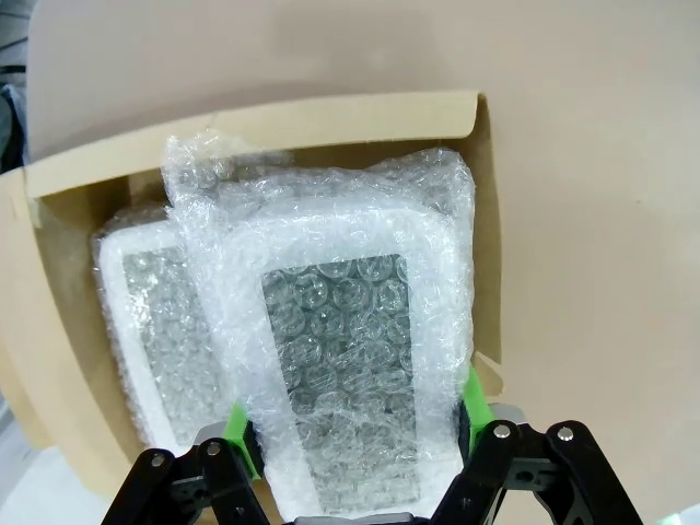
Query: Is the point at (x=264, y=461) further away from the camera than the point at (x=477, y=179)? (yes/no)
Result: no
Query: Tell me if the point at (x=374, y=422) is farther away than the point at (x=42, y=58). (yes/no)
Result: no
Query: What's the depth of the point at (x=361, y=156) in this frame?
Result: It's about 19 centimetres away.
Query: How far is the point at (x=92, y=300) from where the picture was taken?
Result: I'd estimate 17 centimetres.
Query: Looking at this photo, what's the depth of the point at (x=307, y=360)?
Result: That's 11 centimetres.
